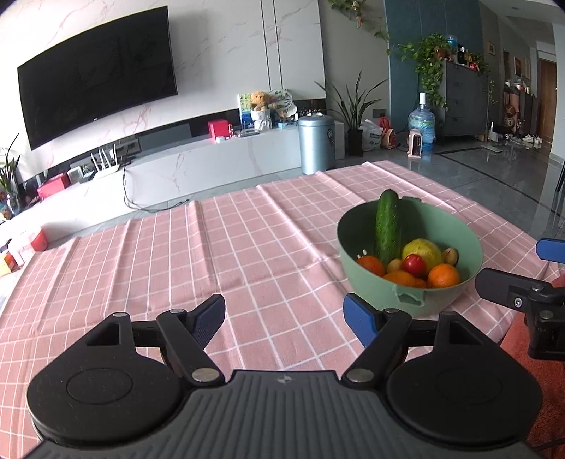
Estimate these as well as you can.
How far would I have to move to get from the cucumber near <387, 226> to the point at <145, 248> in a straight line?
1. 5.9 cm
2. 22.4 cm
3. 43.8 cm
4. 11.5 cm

3.

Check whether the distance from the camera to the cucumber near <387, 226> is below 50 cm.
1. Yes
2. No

1.

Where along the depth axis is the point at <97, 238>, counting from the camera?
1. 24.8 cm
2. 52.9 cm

2.

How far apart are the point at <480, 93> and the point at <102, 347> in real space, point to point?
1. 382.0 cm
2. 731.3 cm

1.

